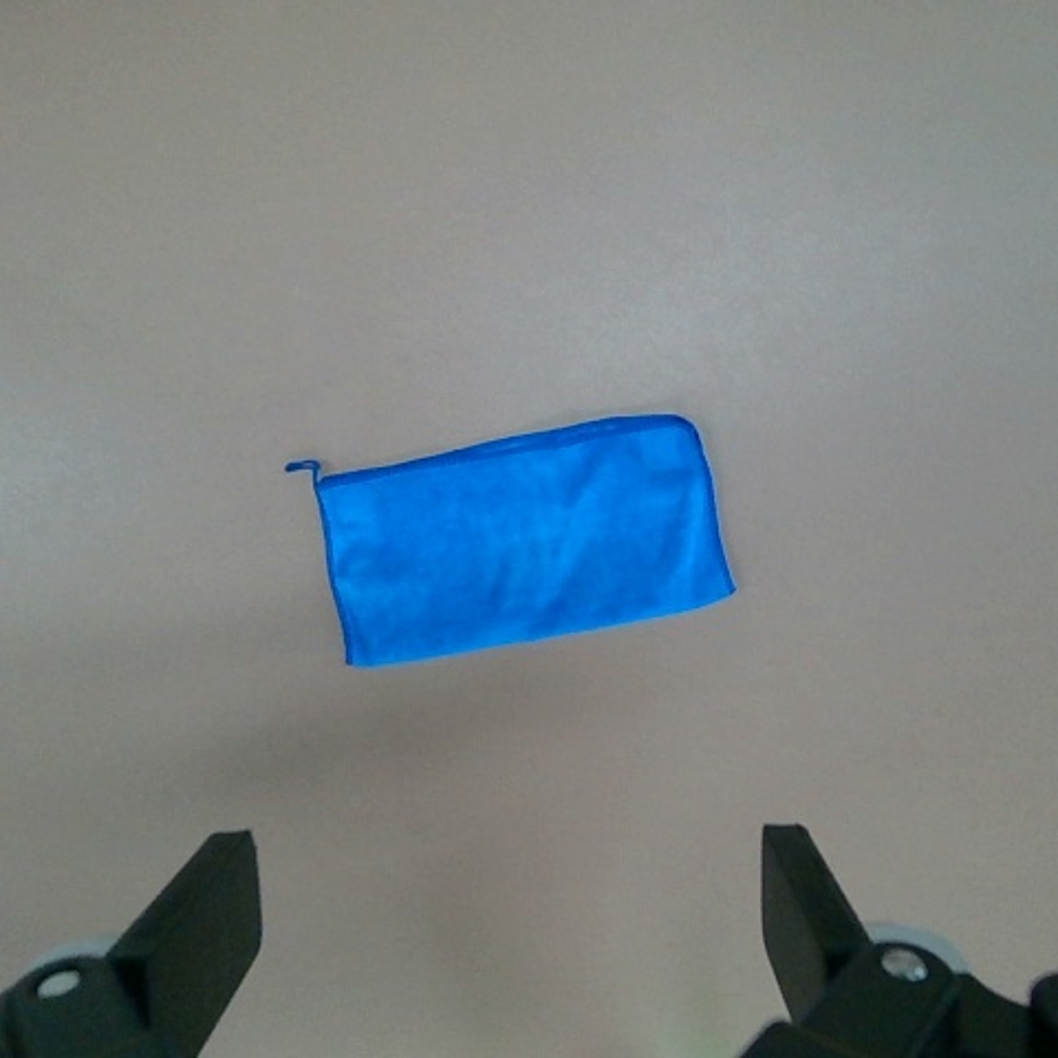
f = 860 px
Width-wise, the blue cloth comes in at fifteen centimetres.
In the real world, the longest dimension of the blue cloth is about twenty-nine centimetres.
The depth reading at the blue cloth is sixty-four centimetres.
